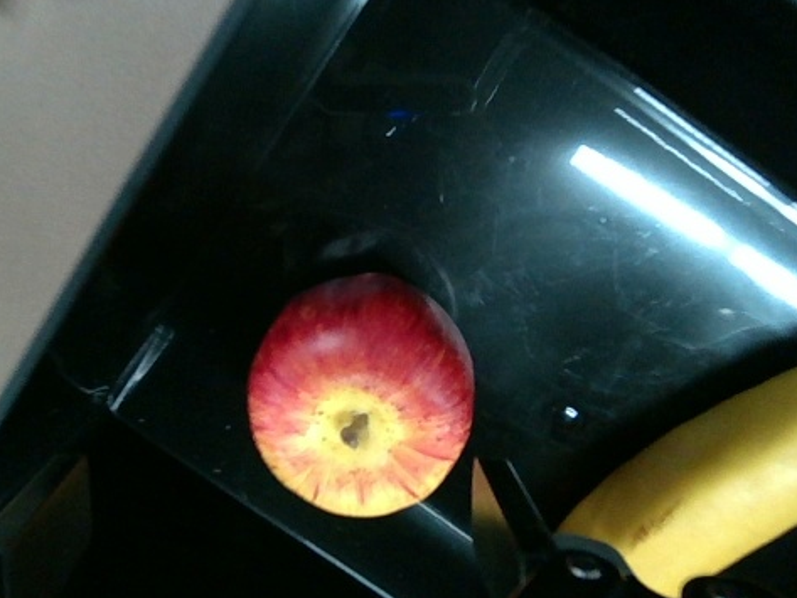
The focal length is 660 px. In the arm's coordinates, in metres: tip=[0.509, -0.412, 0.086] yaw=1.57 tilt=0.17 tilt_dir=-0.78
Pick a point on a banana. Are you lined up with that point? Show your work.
Banana: at (760, 462)
Spot straight below the gripper: (295, 446)
Offset right in the image ≈ 0.142 m
Offset up in the image ≈ -0.017 m
Image right, in the arm's axes = (cos(yaw), sin(yaw)) = (cos(1.57), sin(1.57)) = (0.001, 1.000)
Image up, in the arm's axes = (-sin(yaw), cos(yaw)) = (-1.000, 0.001)
Move = offset right · image right + offset up · image up = 0.142 · (0.001, 1.000) + (-0.017) · (-1.000, 0.001) = (0.017, 0.142) m
Goal = tip + move = (0.509, -0.412) + (0.017, 0.142) = (0.526, -0.270) m
Distance to move = √(0.017² + 0.142²) = 0.143 m
Lined up (within 0.02 m)? 0.143 ≥ 0.02, so no
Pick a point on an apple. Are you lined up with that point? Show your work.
Apple: at (359, 395)
Spot straight below the gripper: (295, 446)
Offset right in the image ≈ 0.019 m
Offset up in the image ≈ 0.017 m
Image right, in the arm's axes = (cos(yaw), sin(yaw)) = (cos(1.57), sin(1.57)) = (0.001, 1.000)
Image up, in the arm's axes = (-sin(yaw), cos(yaw)) = (-1.000, 0.001)
Move = offset right · image right + offset up · image up = 0.019 · (0.001, 1.000) + 0.017 · (-1.000, 0.001) = (-0.017, 0.019) m
Goal = tip + move = (0.509, -0.412) + (-0.017, 0.019) = (0.492, -0.393) m
Distance to move = √((-0.017)² + 0.019²) = 0.025 m
Lined up (within 0.02 m)? 0.025 ≥ 0.02, so no
